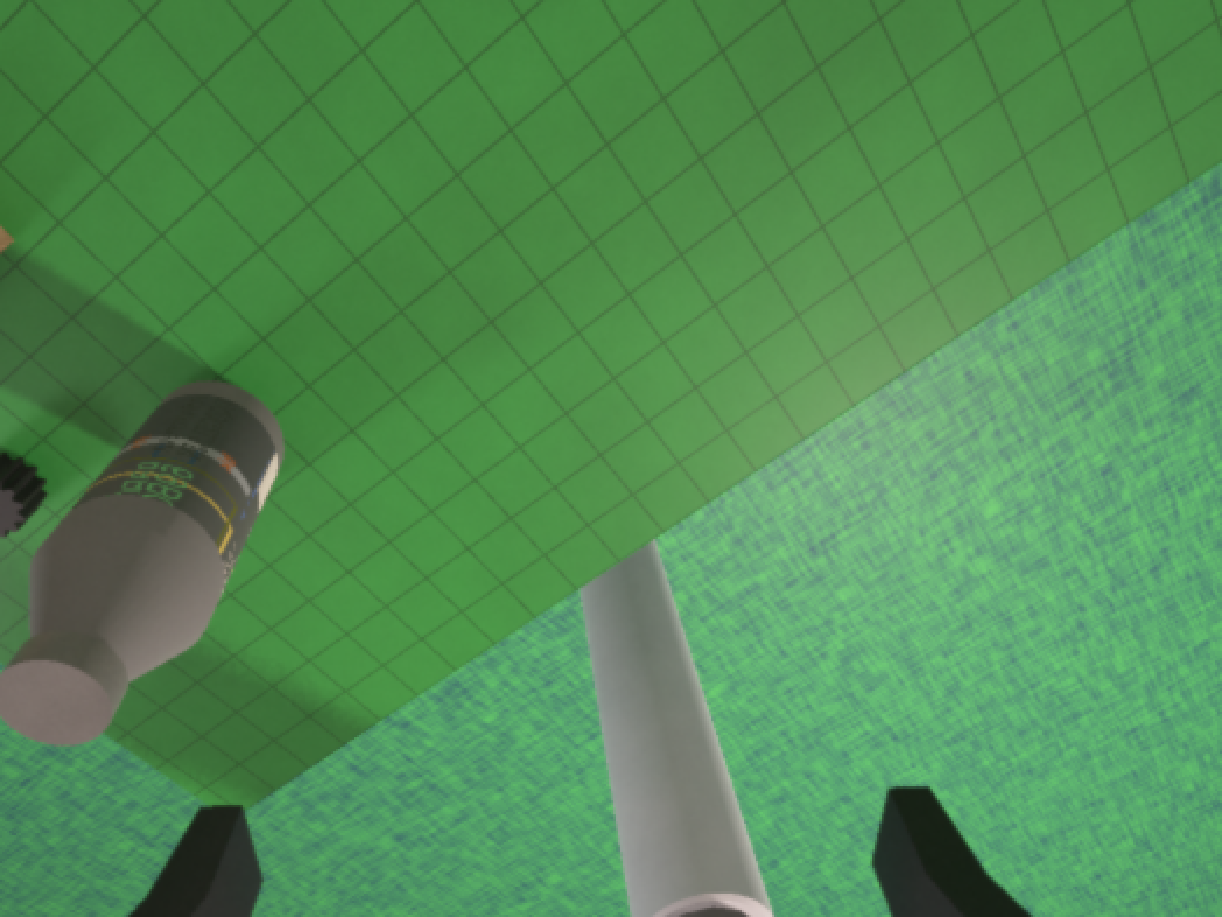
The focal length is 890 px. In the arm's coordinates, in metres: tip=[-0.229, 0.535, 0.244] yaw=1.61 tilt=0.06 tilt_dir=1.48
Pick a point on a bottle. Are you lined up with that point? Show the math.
Bottle: at (138, 561)
Going straight down, the gripper lands at: (518, 320)
Offset right in the picture ≈ -0.119 m
Offset up in the picture ≈ -0.028 m
Picture right, in the arm's axes = (cos(yaw), sin(yaw)) = (cos(1.61), sin(1.61)) = (-0.039, 0.999)
Picture up, in the arm's axes = (-sin(yaw), cos(yaw)) = (-0.999, -0.039)
Move = offset right × picture right + offset up × picture up = -0.119 × (-0.039, 0.999) + (-0.028) × (-0.999, -0.039) = (0.033, -0.118) m
New position = tip + move = (-0.229, 0.535) + (0.033, -0.118) = (-0.196, 0.417) m
Distance to move = √(0.033² + (-0.118)²) = 0.123 m
Lined up (within 0.02 m)? 0.123 ≥ 0.02, so no
